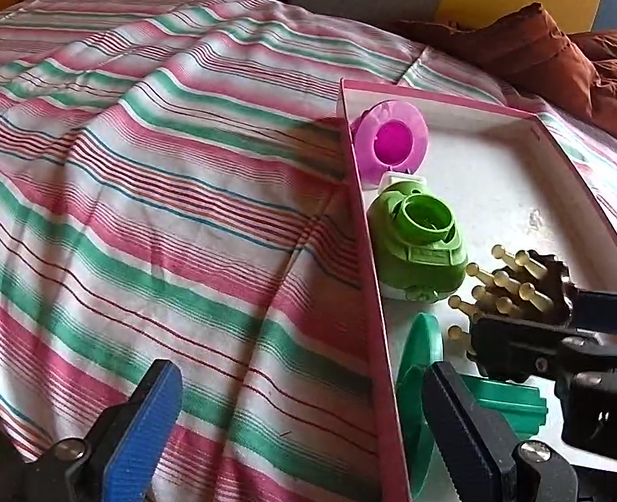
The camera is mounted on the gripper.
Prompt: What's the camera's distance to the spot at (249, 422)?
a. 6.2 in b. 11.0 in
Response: a

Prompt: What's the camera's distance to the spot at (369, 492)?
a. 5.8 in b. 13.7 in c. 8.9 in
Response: a

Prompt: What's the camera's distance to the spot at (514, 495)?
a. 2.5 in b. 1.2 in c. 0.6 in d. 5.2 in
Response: a

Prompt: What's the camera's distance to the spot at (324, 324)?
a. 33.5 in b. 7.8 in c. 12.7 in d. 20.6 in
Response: b

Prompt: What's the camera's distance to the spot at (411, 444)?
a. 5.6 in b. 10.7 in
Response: a

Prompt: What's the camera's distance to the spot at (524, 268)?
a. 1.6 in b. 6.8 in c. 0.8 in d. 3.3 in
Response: b

